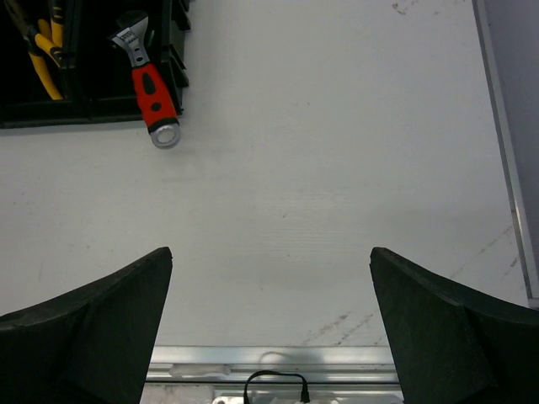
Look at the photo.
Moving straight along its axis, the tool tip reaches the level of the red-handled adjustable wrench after 24.9 centimetres.
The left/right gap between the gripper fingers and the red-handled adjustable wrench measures 12.8 centimetres to the left.
